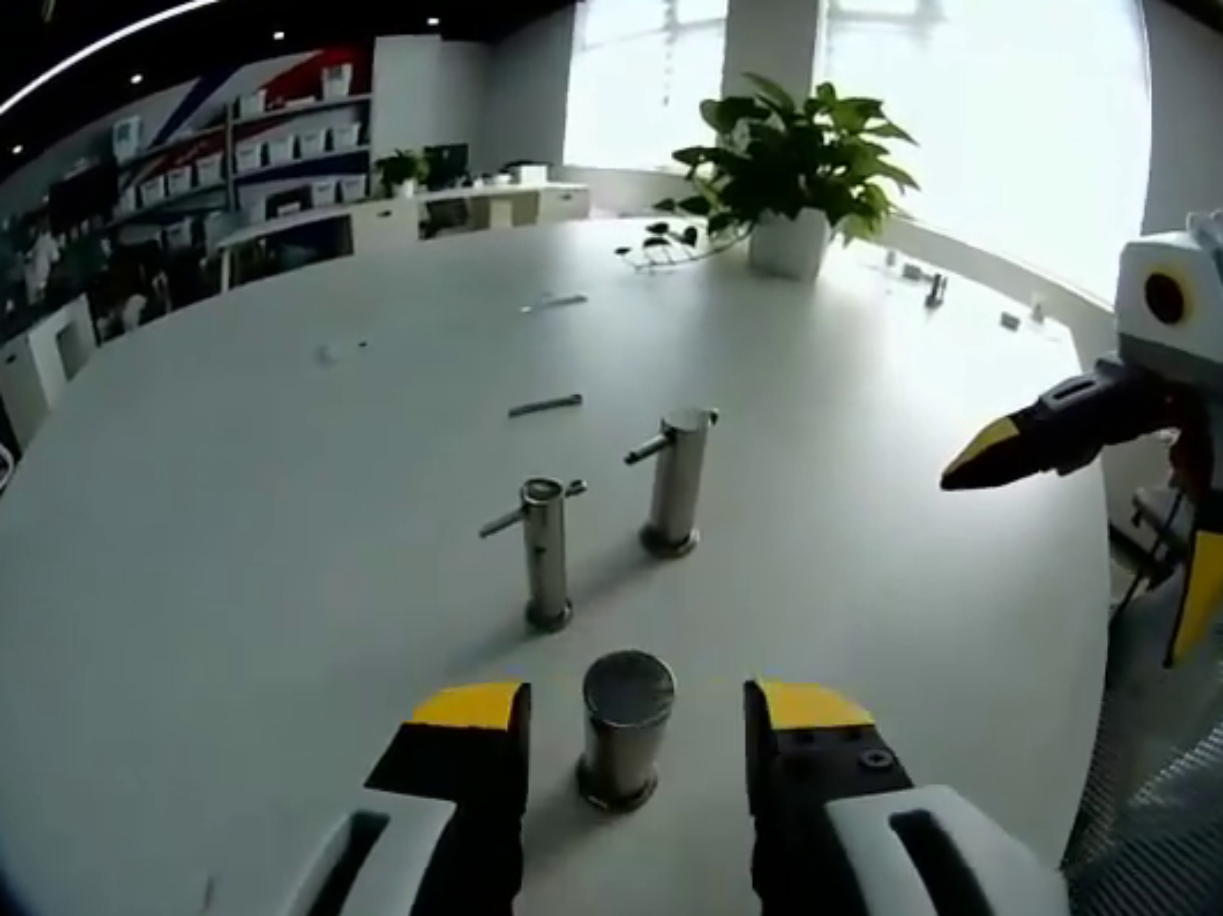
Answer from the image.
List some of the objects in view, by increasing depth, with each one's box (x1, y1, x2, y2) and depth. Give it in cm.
1. metal cylinder: [577, 651, 676, 812]; 9.5 cm
2. metal cylinder: [519, 478, 572, 632]; 14.7 cm
3. metal cylinder: [639, 408, 718, 558]; 21.3 cm
4. green potted plant: [639, 74, 918, 279]; 62.4 cm
5. green potted plant: [374, 150, 429, 196]; 252.8 cm

